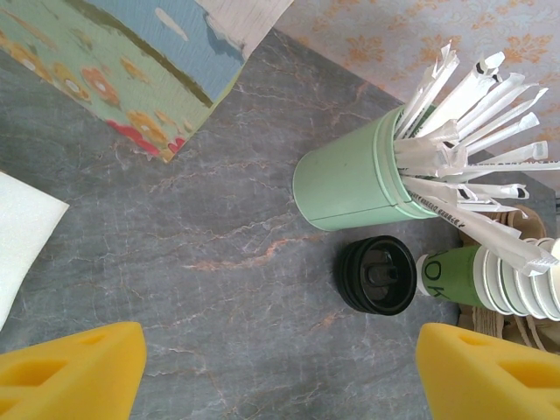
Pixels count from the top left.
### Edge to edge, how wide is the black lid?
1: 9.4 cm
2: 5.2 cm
1: 9.4 cm

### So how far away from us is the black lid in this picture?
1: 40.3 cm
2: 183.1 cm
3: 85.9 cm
1: 40.3 cm

